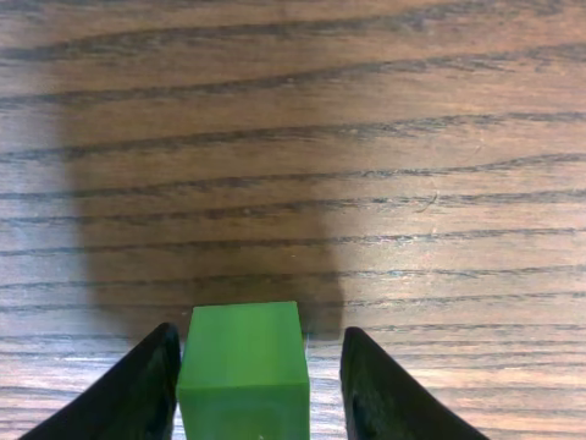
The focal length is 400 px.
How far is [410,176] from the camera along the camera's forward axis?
9.7 cm

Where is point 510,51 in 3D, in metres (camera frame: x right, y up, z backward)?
(0.046, 0.036, -0.089)

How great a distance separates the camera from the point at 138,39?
0.262 ft

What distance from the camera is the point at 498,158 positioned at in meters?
0.097

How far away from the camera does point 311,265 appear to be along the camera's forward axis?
0.338 feet

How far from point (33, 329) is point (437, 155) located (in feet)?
0.370

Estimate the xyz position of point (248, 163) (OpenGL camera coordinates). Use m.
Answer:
(-0.010, 0.013, -0.092)

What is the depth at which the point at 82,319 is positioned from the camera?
10.2cm

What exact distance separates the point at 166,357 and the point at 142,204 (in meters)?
0.035

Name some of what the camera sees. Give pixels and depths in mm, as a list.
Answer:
- green cube (244, 368): 77 mm

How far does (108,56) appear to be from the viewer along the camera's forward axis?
80 millimetres

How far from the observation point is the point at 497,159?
97 mm

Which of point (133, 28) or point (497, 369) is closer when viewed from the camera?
point (133, 28)

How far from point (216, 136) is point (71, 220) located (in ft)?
0.136

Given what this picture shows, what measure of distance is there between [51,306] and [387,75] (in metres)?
0.100

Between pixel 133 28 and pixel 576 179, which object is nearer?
pixel 133 28

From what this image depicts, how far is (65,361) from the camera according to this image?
106 millimetres

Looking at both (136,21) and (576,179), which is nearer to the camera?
(136,21)
